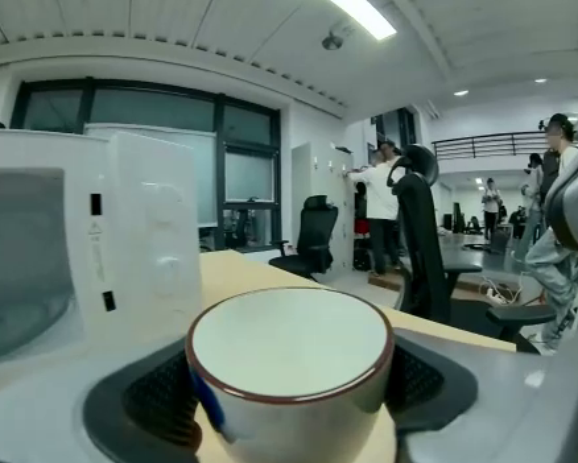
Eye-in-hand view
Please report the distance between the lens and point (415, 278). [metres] Roughly 0.7 metres.
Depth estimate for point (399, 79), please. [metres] 2.3 metres or so.
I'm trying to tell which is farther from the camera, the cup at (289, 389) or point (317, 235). It would be point (317, 235).
